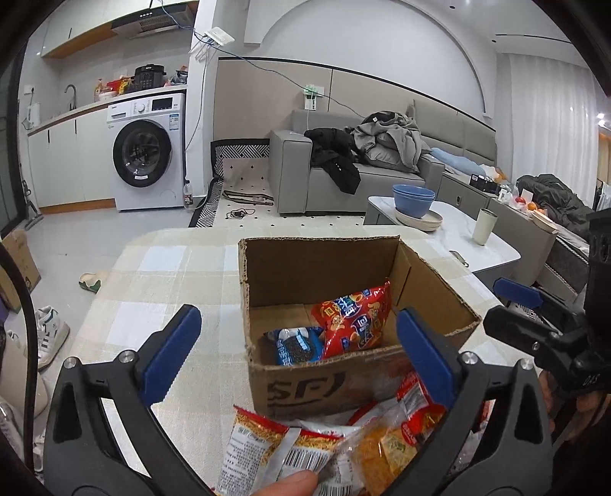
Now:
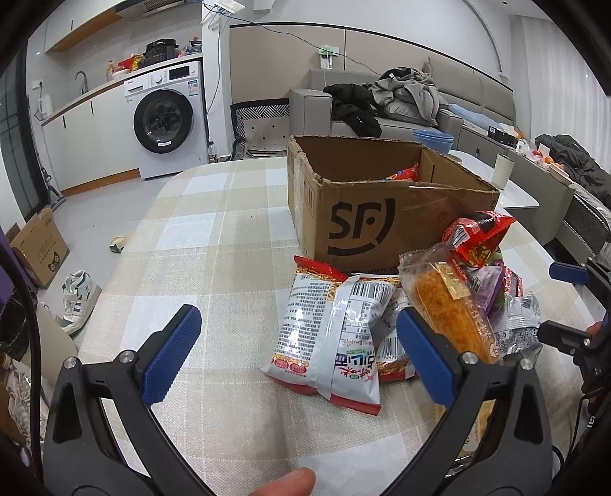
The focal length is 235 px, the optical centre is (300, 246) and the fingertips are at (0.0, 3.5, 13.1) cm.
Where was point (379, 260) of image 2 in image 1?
[327, 405]
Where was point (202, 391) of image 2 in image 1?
out of view
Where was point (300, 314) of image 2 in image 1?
[236, 467]
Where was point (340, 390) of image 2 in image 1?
out of view
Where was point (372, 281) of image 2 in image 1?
[309, 448]
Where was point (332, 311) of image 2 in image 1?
[264, 478]
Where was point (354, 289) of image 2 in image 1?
[288, 457]
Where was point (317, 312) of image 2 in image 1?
[251, 470]
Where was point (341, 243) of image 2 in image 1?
[282, 401]
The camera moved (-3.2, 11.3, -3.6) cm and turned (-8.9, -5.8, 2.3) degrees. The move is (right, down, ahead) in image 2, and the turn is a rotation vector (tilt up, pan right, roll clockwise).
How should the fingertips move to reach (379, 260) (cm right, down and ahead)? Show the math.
Match in image 1: (327, 405)
Lens distortion: too large to triangulate
Depth by eye ≈ 25.8 cm
Right of the camera ≈ 9.0 cm
Down from the camera ≈ 1.7 cm
From the fingertips = (right, down, depth) − fingertips = (9.0, 1.7, 25.8) − (0.0, 3.5, 13.1) = (9.0, -1.8, 12.7) cm
Would the fingertips close on that exact spot? no
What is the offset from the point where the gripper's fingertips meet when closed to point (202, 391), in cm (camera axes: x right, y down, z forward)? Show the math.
Match in image 1: out of view, so can't triangulate
Depth by eye ≈ 18.4 cm
Right of the camera ≈ -9.6 cm
Down from the camera ≈ 14.4 cm
From the fingertips = (right, down, depth) − fingertips = (-9.6, 14.4, 18.4) − (0.0, 3.5, 13.1) = (-9.6, 10.9, 5.3) cm
Would the fingertips close on that exact spot? no
